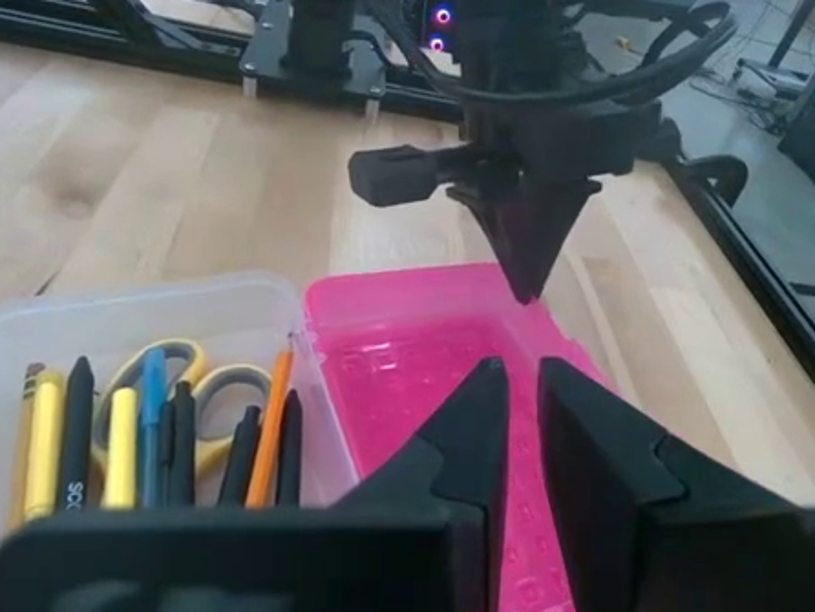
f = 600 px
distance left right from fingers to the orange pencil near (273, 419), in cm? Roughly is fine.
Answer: It's 10 centimeters to the left.
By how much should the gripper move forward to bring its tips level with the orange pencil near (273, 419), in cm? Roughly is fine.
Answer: 13 centimeters more.
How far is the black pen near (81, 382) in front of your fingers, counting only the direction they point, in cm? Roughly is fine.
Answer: Still 13 centimeters.
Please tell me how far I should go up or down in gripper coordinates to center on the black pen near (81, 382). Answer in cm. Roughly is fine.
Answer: You'd move 7 centimeters down.
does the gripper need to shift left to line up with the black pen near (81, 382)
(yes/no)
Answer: Yes
